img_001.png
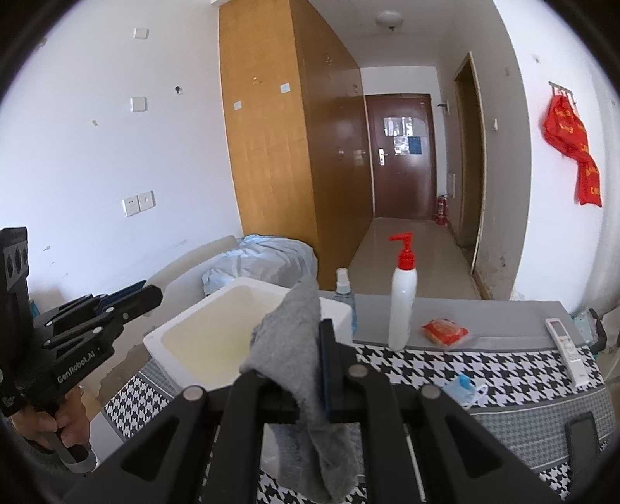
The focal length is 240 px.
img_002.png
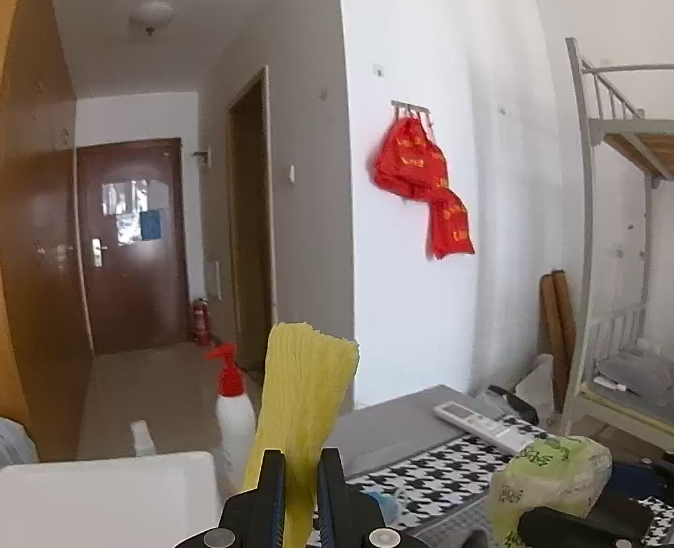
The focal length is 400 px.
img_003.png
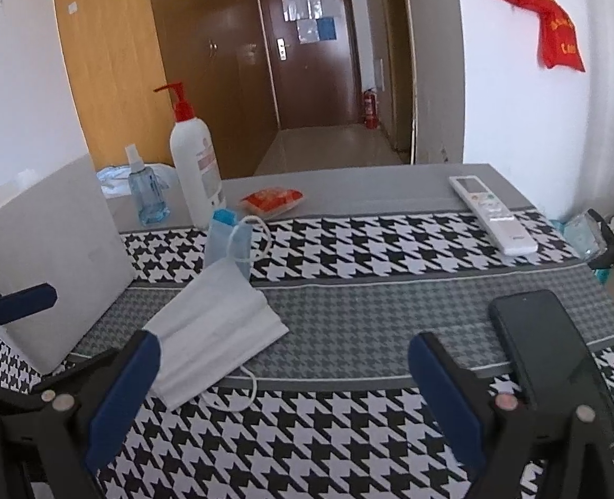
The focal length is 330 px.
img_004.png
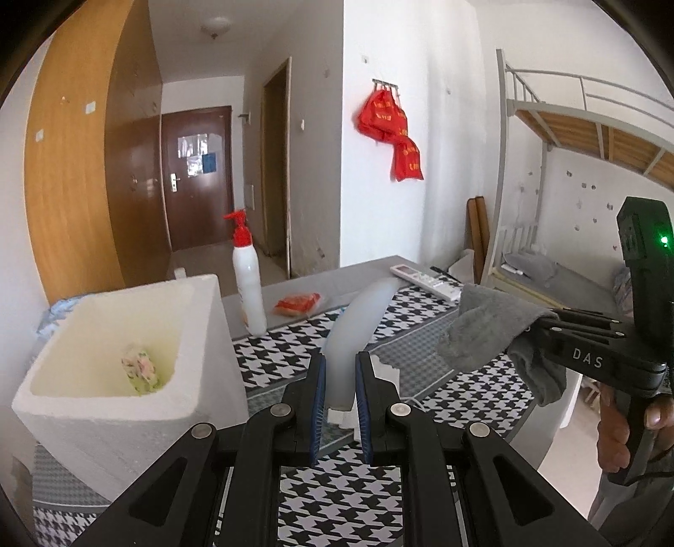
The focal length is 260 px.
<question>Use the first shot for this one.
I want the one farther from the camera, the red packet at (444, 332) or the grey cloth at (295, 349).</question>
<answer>red packet</answer>
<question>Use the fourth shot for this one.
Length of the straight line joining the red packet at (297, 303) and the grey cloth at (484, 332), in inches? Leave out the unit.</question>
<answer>13.9</answer>
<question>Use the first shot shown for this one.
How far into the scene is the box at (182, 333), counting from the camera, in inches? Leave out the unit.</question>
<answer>9.7</answer>
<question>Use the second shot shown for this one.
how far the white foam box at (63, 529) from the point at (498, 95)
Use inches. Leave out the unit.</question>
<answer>91.8</answer>
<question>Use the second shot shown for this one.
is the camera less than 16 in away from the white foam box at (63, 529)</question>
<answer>yep</answer>
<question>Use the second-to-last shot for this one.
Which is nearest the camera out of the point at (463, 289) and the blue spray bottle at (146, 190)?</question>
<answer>point at (463, 289)</answer>
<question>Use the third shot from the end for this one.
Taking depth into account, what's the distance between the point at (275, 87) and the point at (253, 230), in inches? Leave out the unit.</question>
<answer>44.4</answer>
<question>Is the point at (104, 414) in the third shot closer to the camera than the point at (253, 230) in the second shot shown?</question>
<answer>yep</answer>
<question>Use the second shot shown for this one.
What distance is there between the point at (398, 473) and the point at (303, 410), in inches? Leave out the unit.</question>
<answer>17.1</answer>
